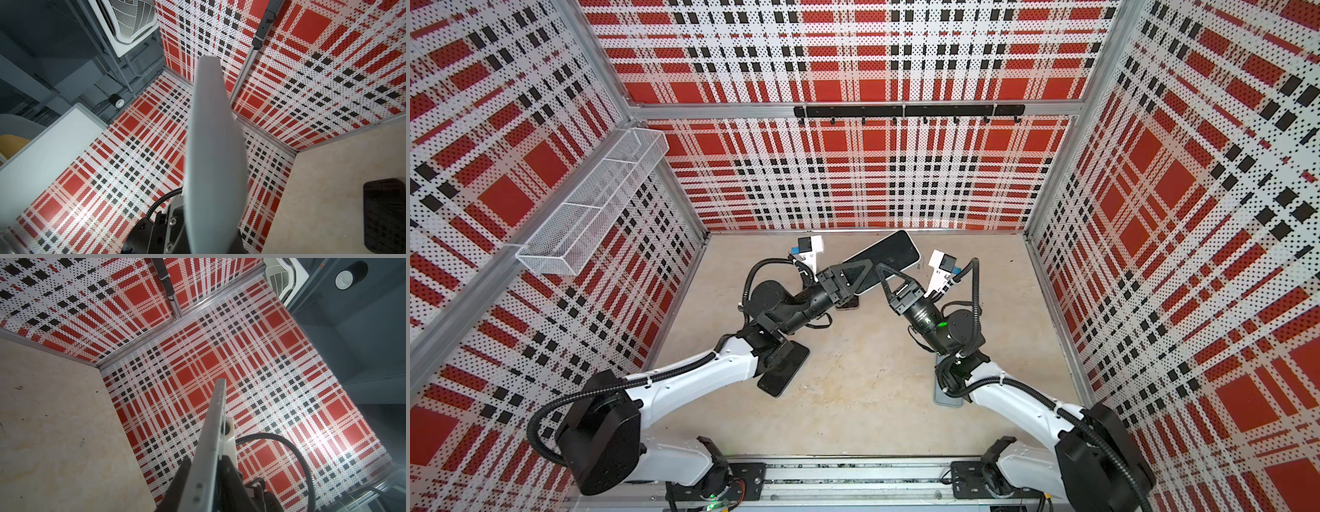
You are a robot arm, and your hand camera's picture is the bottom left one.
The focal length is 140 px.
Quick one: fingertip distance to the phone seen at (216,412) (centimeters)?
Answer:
3.4 centimetres
